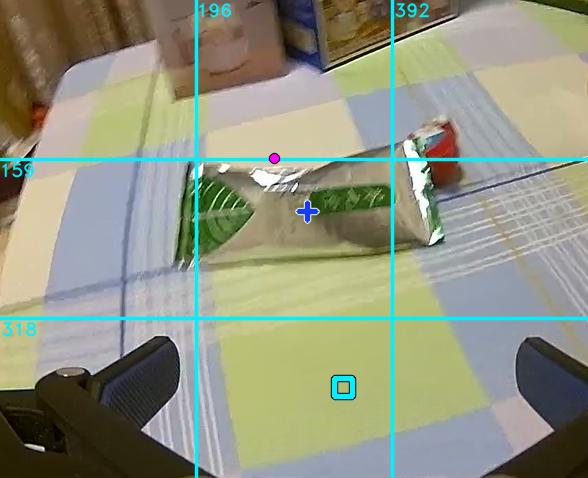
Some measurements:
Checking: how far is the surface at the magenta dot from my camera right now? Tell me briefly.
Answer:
About 0.464 m from the camera.
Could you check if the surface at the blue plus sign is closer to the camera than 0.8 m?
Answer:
yes
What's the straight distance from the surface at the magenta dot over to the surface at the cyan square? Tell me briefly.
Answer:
Close to 0.235 m.
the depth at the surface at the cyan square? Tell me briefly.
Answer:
Estimated at 0.300 m.
